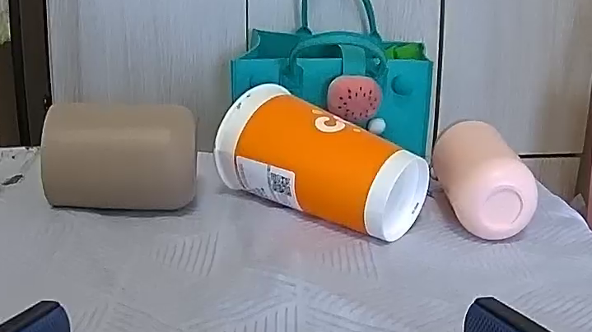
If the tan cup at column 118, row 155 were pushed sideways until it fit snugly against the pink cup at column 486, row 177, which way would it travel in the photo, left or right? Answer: Right
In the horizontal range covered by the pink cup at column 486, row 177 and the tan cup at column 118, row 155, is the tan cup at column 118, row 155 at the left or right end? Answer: Left
